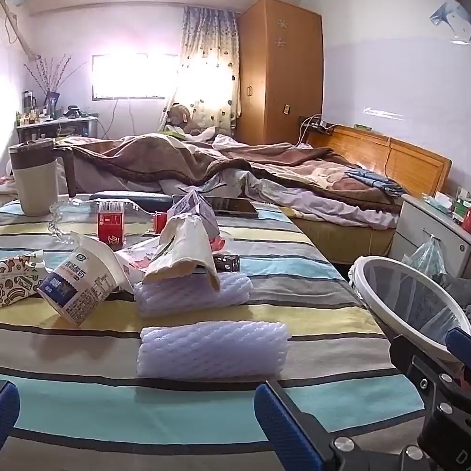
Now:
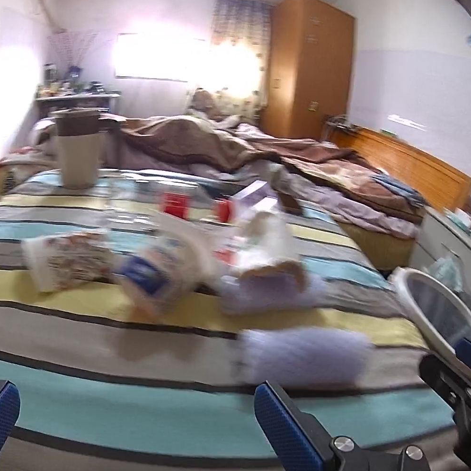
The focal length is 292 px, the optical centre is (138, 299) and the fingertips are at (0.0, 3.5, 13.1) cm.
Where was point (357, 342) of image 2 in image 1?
[276, 334]
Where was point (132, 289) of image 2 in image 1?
[50, 301]
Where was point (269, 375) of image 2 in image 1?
[165, 369]
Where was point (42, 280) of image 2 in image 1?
out of view
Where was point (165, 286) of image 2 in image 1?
[76, 295]
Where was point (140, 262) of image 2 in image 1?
[56, 277]
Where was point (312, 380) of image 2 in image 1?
[221, 373]
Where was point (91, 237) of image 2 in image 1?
[28, 259]
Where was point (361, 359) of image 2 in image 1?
[281, 350]
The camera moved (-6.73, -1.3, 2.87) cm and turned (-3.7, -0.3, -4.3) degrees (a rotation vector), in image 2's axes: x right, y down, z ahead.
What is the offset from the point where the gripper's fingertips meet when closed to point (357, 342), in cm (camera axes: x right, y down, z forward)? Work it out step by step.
Same point in image 1: (276, 334)
Lens distortion: too large to triangulate
Estimated depth ≈ 17.0 cm
Right of the camera ≈ 16.2 cm
Down from the camera ≈ 3.2 cm
Offset = (right, down, depth) − fingertips = (16.2, 3.2, 17.0) − (0.0, 3.5, 13.1) = (16.2, -0.3, 3.9) cm
Is that point where the fingertips would close? no
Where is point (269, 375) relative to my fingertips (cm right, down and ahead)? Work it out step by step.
Same point in image 1: (165, 369)
Lens distortion: too large to triangulate
Estimated depth ≈ 16.7 cm
Right of the camera ≈ 8.3 cm
Down from the camera ≈ 4.8 cm
Offset = (right, down, depth) − fingertips = (8.3, 4.8, 16.7) − (0.0, 3.5, 13.1) = (8.3, 1.3, 3.6) cm
Is that point where the fingertips would close? no
